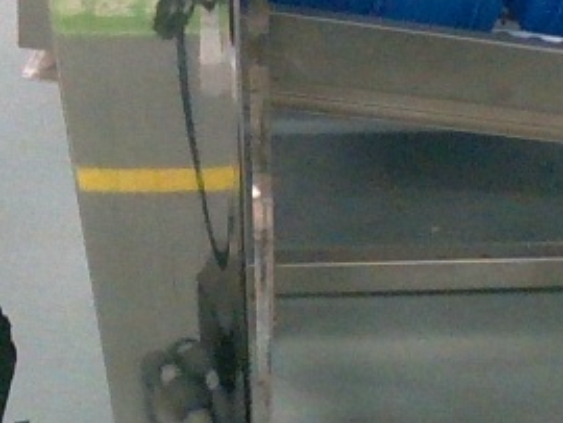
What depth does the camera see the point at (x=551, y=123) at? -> approx. 87.5 centimetres
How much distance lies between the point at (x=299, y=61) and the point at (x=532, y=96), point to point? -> approx. 24.7 centimetres
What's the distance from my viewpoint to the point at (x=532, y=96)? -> approx. 85.6 centimetres
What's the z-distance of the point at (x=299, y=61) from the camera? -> approx. 83.0 centimetres
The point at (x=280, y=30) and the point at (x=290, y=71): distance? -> approx. 4.8 centimetres
